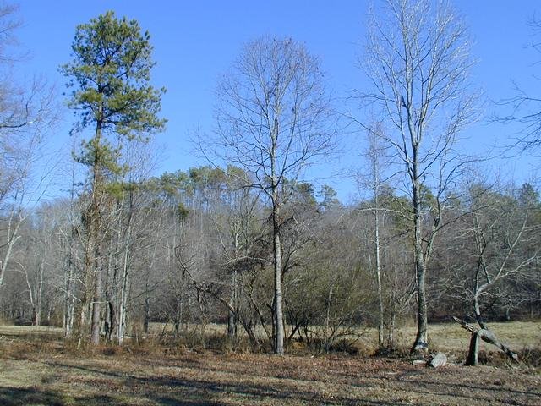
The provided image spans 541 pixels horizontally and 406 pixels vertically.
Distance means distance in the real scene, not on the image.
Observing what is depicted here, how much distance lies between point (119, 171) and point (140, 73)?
3.96 metres

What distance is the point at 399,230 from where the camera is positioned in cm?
2108

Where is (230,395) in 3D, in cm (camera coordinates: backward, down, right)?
(-791, 310, -65)

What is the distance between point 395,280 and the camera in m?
21.2

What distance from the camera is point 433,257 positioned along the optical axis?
1978 cm

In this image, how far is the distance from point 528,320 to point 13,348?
106ft

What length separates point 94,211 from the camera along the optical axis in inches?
672

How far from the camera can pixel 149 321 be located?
108 feet

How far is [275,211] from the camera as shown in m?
15.6

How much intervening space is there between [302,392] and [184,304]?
18413 millimetres

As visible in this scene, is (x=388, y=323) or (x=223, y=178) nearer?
(x=388, y=323)

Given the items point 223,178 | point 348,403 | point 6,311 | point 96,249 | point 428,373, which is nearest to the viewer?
point 348,403

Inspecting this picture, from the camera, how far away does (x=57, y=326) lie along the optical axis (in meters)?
43.1

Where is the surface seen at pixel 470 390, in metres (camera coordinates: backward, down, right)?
(-8.22, 3.13, 3.34)

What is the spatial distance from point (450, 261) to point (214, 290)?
9876 millimetres

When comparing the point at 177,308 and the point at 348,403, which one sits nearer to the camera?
the point at 348,403

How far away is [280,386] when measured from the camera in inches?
345

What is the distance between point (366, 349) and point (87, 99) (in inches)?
541

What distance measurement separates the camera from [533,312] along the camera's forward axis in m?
35.3

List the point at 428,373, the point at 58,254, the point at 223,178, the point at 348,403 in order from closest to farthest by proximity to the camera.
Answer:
the point at 348,403, the point at 428,373, the point at 223,178, the point at 58,254

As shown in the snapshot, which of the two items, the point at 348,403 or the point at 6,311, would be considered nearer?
the point at 348,403

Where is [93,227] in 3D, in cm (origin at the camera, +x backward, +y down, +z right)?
(-1688, 83, -608)

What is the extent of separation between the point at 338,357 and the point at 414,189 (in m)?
5.48
